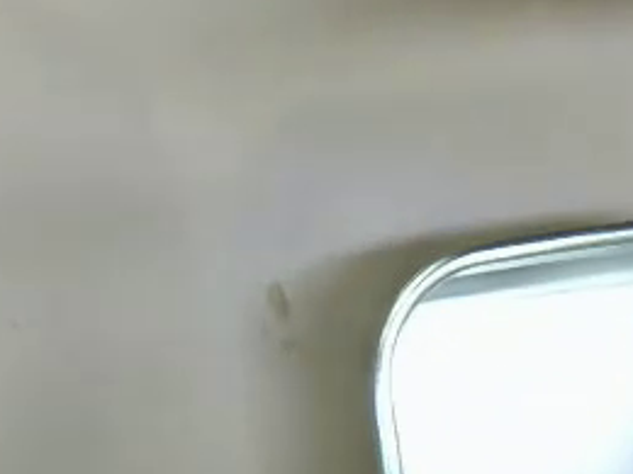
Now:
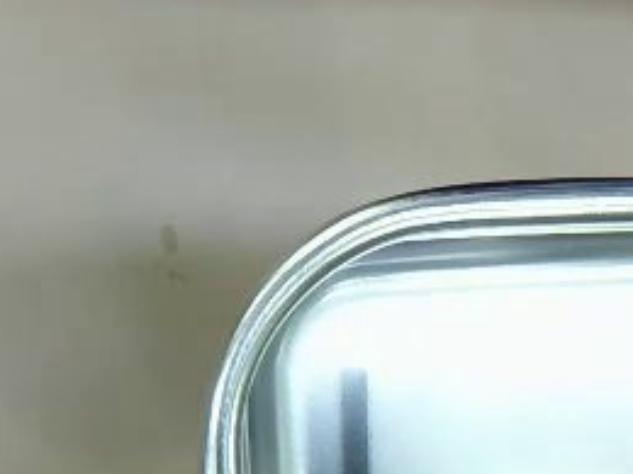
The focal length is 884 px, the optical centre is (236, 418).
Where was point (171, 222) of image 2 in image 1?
[278, 280]
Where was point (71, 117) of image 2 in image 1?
[134, 157]
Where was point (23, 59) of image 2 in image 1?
[59, 88]
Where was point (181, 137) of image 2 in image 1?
[278, 166]
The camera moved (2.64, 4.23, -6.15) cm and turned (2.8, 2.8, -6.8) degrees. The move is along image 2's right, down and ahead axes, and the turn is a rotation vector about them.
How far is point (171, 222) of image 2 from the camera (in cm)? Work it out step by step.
Same point in image 1: (278, 280)
Lens distortion: small
Corrected for the turn = (278, 280) rotated by (-2.8, -2.8, 6.8) degrees = (248, 327)
Parallax in y = 327 - 222 = 105 px
Pixels from centre = 327 - 418 = -91 px
Depth = (focal length * move down - pixels from centre * move ahead) / parallax = (884 * 4.23 - (-91) * (-6.15)) / 105 = (3739.32 - 559.65) / 105 = 3179.67 / 105 = 30.3 cm
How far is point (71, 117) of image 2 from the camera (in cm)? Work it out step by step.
Same point in image 1: (134, 157)
Lens distortion: too large to triangulate
Depth ~ 29.1 cm
